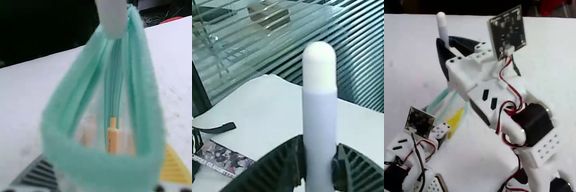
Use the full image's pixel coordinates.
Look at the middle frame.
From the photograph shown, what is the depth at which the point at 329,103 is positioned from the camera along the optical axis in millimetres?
127

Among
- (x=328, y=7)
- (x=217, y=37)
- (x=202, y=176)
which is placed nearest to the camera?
(x=202, y=176)

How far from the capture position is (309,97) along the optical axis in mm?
127

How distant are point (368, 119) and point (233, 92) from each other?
13.19 inches

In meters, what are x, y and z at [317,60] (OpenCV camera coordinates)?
(0.011, -0.014, 0.121)

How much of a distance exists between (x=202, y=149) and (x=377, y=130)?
0.30 meters

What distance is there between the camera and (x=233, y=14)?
31.41 inches

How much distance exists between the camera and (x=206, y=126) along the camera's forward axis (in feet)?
2.21

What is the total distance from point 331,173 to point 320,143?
1.5cm

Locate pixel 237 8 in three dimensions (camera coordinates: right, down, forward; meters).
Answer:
(-0.122, -0.215, 0.800)

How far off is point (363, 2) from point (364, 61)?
9.19 inches

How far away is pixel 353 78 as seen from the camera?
122.1cm

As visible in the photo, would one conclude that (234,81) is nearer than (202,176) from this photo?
No

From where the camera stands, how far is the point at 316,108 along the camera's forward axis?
4.97 inches

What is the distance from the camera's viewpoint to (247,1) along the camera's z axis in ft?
2.68

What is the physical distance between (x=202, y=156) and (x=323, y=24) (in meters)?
0.64

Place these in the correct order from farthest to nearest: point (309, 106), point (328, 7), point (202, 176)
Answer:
point (328, 7)
point (202, 176)
point (309, 106)

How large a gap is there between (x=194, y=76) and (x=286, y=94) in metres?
0.20

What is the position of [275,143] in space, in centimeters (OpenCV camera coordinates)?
(-2.2, 8.6, 58.3)

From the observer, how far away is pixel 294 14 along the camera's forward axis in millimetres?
934

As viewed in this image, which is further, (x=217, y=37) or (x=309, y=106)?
(x=217, y=37)

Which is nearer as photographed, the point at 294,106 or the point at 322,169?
the point at 322,169

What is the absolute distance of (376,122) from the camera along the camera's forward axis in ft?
1.84
